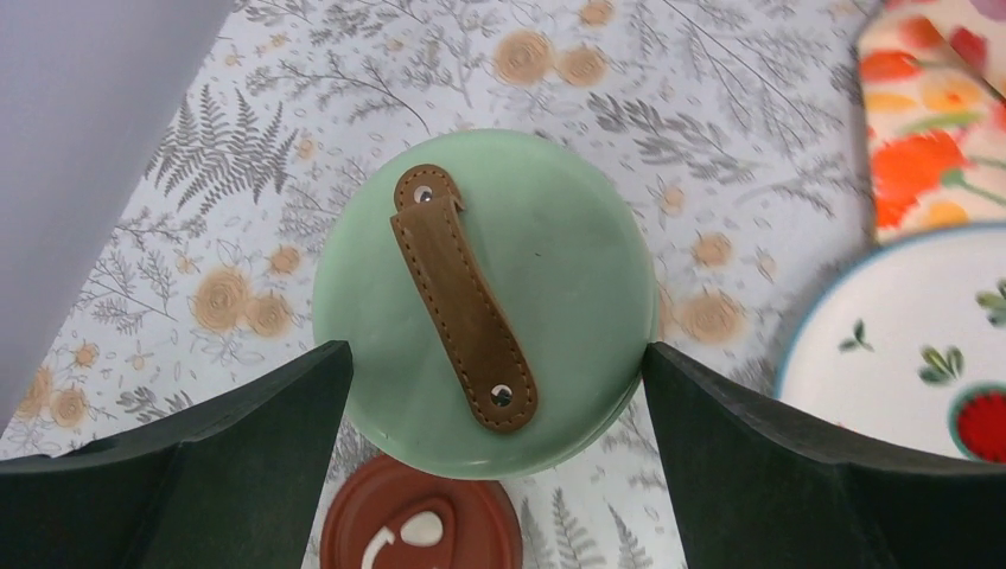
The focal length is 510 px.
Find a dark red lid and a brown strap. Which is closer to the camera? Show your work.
Dark red lid: pixel (413, 520), depth: about 27.7 cm
Brown strap: pixel (472, 326), depth: about 13.9 cm
Depths: 13.9 < 27.7
Answer: brown strap
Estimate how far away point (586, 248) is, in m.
0.146
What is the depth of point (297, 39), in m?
0.378
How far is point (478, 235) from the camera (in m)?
0.143
